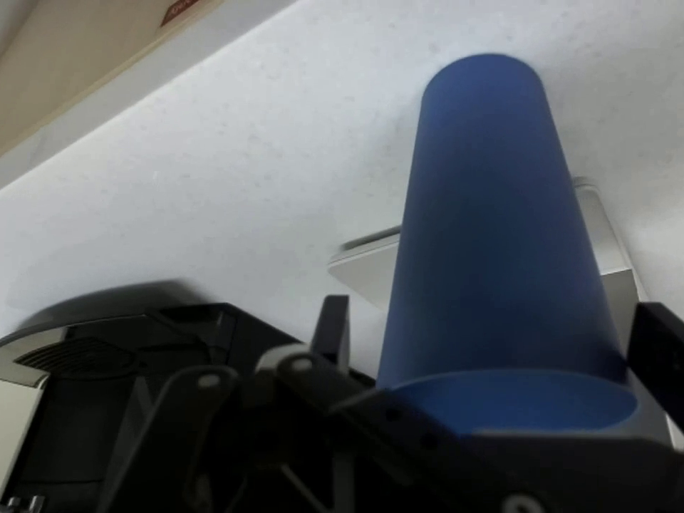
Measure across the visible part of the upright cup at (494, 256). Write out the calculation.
Real size ≈ 7.0 cm
Opposite edges: (391, 285), (587, 230)
Size in the image = √((587 - 391)² + (285 - 230)²) = 204 px
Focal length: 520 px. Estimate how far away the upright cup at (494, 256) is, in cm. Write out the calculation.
Distance = focal length · real size / size in the image = 520 · 7.0 / 204 = 17.8 cm
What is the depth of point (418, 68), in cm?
23.8
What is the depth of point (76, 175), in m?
0.314
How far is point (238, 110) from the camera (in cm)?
26.4
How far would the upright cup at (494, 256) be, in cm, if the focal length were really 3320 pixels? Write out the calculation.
Distance = focal length · real size / size in the image = 3320 · 7.0 / 204 = 113.9 cm
